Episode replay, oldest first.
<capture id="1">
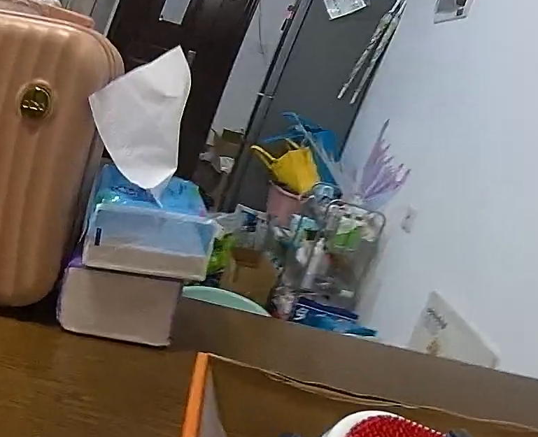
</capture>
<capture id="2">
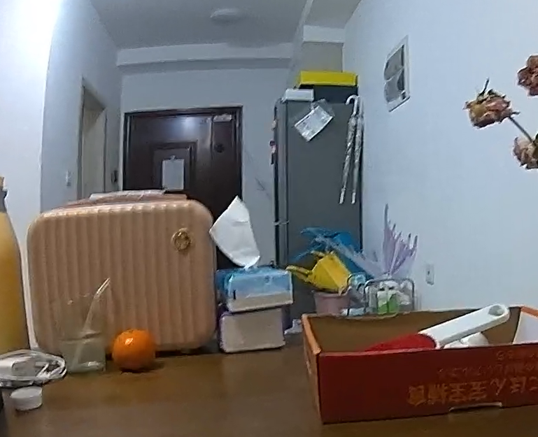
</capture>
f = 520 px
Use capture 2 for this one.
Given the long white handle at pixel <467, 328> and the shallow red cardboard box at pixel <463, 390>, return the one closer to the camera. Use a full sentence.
Of the two, the long white handle at pixel <467, 328> and the shallow red cardboard box at pixel <463, 390>, the one nearest the camera is the shallow red cardboard box.
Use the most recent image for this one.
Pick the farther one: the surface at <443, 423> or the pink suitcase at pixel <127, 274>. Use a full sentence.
Comparing the surface at <443, 423> with the pink suitcase at pixel <127, 274>, the object at greater depth is the pink suitcase at pixel <127, 274>.
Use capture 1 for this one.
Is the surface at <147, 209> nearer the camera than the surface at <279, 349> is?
yes
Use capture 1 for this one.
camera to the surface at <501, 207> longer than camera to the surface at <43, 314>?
yes
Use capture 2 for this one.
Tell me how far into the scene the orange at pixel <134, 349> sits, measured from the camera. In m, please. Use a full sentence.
From the lens, the orange at pixel <134, 349> is about 0.695 m away.
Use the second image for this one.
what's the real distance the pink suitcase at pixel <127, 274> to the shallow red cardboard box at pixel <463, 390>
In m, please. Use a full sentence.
The actual distance between the pink suitcase at pixel <127, 274> and the shallow red cardboard box at pixel <463, 390> is close to 0.513 m.
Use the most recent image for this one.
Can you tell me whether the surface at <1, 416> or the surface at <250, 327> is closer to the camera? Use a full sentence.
Checking the surface at <1, 416> against the surface at <250, 327>, the one with less depth is the surface at <1, 416>.
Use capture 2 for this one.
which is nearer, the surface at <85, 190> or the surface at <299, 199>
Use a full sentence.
Looking at the surface at <85, 190> and the surface at <299, 199>, the camera sits closer to the surface at <299, 199>.
